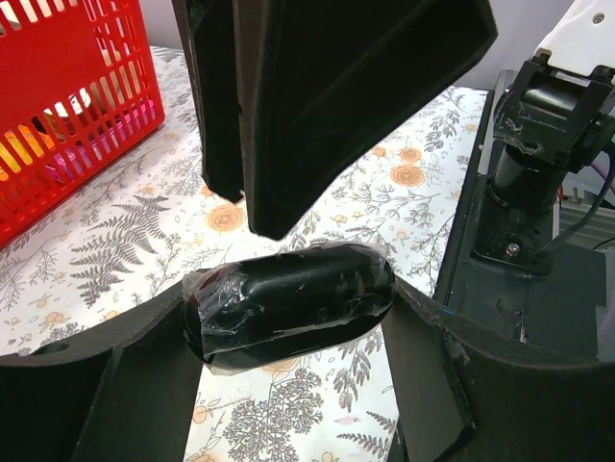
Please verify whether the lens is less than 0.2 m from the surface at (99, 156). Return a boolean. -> False
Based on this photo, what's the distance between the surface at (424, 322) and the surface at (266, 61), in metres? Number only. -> 0.071
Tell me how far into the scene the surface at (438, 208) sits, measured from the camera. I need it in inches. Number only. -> 16.3
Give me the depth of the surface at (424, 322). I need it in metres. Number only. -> 0.093
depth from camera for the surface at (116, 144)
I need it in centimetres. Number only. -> 50.3
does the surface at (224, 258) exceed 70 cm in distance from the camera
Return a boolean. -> False
